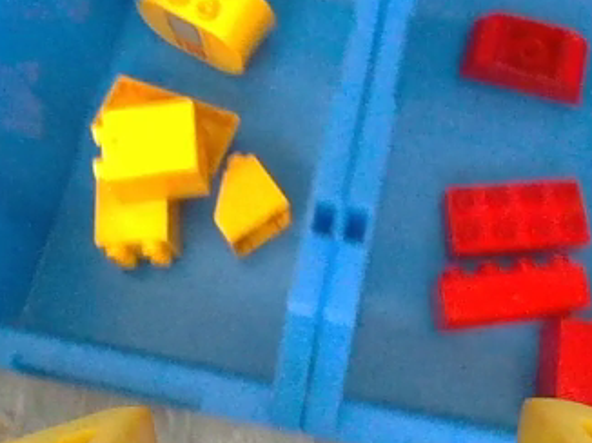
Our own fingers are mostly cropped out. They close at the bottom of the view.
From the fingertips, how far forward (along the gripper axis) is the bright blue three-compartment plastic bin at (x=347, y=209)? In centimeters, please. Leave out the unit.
13.7

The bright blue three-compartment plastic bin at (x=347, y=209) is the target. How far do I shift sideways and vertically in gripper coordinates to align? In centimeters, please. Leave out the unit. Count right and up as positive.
0.5, -4.0

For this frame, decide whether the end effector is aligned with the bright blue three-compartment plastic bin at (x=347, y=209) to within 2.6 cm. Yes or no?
no

